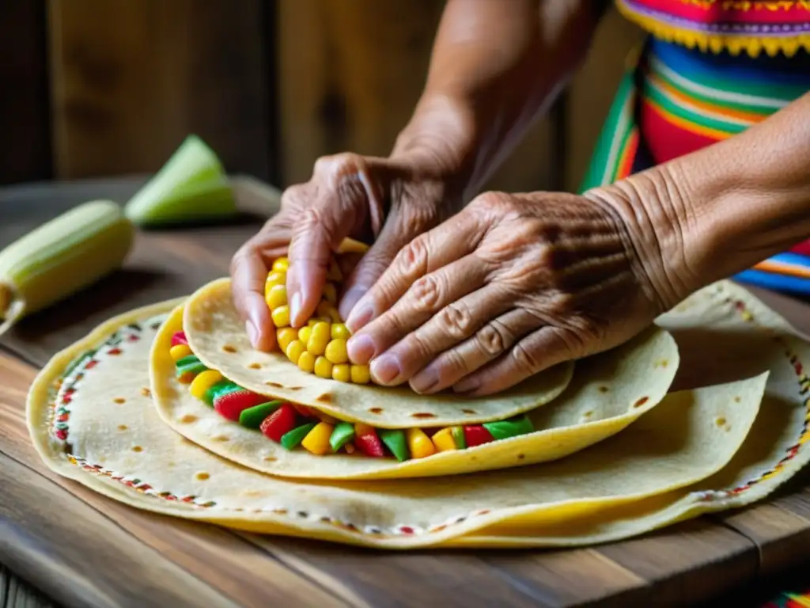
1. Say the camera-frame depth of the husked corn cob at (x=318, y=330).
32.3 in.
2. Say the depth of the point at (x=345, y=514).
29.0 in.
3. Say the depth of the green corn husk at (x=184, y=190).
43.5 in.
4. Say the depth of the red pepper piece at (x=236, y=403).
31.6 in.
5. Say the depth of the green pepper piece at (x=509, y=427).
31.0 in.
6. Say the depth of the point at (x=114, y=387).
33.4 in.
